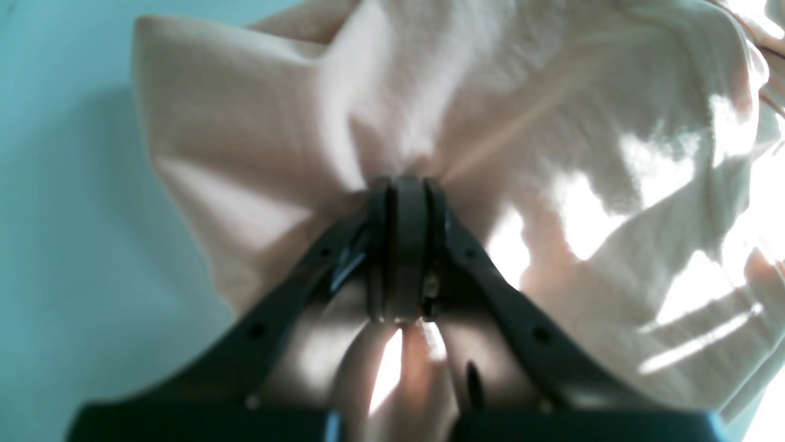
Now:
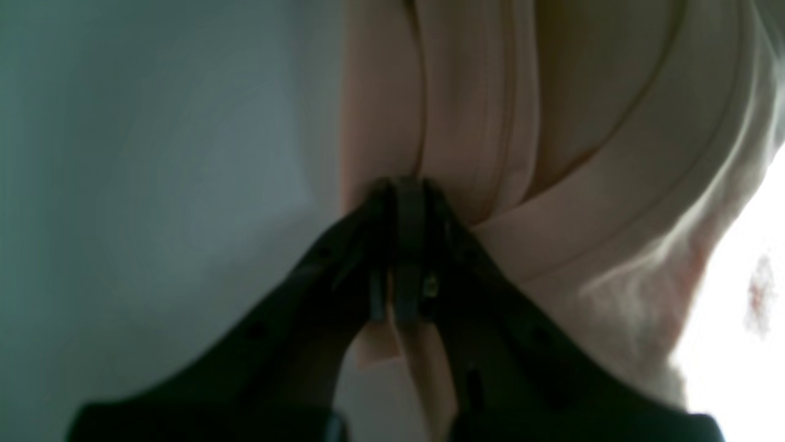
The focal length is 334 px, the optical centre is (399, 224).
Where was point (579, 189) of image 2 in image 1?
hidden
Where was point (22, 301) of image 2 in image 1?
out of view
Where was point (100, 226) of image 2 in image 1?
out of view
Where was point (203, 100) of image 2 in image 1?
[23, 220]
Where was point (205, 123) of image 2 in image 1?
[26, 248]
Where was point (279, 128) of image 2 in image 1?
[124, 245]
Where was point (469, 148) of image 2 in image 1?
hidden
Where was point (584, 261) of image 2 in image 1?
hidden
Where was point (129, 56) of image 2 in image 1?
out of view
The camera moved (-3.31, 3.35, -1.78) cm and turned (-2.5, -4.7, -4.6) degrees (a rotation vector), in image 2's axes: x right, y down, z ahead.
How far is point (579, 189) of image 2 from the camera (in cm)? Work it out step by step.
Match in image 1: hidden, so can't triangulate
Estimated depth ≈ 12.9 cm
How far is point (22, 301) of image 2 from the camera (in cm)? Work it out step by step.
Match in image 1: out of view, so can't triangulate
Estimated depth ≈ 12.1 cm
